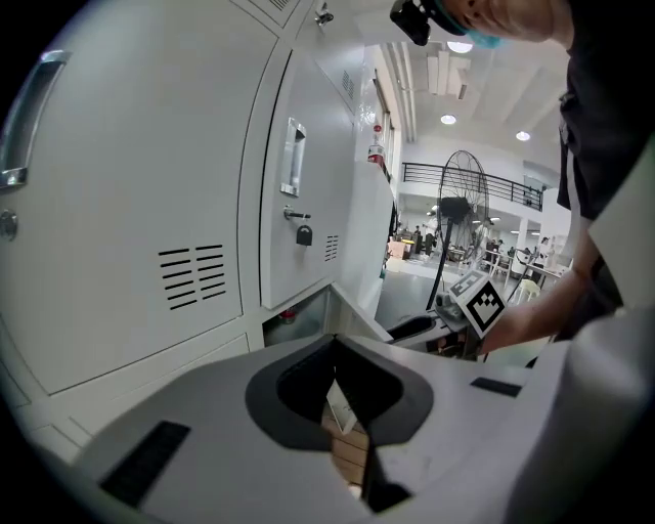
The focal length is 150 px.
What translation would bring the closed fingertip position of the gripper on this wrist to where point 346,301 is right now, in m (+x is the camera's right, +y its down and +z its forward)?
(0.031, 0.049, 0.273)

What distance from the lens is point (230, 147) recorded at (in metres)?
0.128

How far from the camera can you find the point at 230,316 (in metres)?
0.176

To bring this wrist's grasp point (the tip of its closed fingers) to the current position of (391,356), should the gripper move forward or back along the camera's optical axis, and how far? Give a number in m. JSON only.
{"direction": "back", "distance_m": 0.040}

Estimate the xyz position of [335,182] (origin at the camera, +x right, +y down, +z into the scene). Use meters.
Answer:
(0.010, -0.176, 0.324)

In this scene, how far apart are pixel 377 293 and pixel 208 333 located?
776mm

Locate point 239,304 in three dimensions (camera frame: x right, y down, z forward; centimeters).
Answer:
(-12.2, 5.9, 18.7)

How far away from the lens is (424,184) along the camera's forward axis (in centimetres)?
436.0

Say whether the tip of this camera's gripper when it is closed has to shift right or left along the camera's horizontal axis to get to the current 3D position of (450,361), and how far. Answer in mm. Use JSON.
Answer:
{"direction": "right", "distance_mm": 49}

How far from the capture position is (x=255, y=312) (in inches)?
8.37

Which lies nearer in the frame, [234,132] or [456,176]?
[234,132]

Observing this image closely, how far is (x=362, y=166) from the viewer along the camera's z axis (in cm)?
42.4

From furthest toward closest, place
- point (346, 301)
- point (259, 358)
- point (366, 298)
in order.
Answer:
point (366, 298), point (346, 301), point (259, 358)

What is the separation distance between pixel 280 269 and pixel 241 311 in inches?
3.24

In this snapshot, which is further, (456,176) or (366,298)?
(456,176)

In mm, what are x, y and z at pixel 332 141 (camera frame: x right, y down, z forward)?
(2, -249, 275)

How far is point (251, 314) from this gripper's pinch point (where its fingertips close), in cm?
16.0

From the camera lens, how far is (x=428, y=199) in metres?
4.358

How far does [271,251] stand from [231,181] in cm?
9.9

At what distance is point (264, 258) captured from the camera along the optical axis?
0.202m

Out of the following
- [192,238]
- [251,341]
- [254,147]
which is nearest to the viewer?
[192,238]

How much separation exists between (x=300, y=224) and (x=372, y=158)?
50.1 centimetres

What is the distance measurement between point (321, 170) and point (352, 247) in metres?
0.268

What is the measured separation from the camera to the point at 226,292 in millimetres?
167

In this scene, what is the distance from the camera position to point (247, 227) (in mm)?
176

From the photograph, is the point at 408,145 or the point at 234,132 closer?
the point at 234,132

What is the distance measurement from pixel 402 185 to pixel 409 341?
566.8cm
